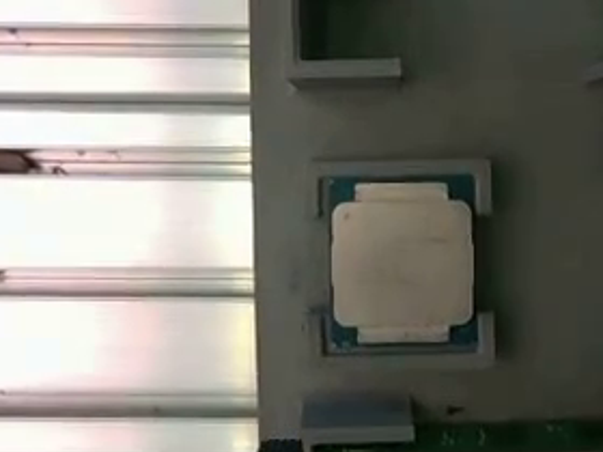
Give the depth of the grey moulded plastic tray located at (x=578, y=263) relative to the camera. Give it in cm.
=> Depth: 26.9 centimetres.
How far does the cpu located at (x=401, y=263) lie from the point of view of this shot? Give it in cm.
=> I'd estimate 25.9 centimetres.
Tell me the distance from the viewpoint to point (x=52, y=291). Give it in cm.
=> 29.3 centimetres.
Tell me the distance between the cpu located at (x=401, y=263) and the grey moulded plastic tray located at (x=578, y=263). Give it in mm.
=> My estimate is 59 millimetres.
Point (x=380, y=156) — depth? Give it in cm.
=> The camera is 27.0 centimetres from point (x=380, y=156).
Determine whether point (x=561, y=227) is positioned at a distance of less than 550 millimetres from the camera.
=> Yes.
